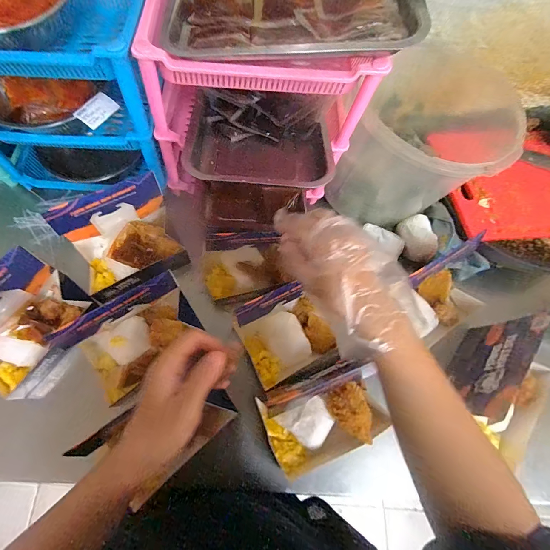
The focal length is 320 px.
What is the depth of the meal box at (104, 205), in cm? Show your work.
Edges: (46, 222), (157, 183)
Real span: about 19.4 cm
Span in pixels = sqrt((157 - 46)^2 + (222 - 183)^2) = 118 px
Depth = focal length * real span / span in pixels = 320 * 19.4 / 118 = 52.6 cm
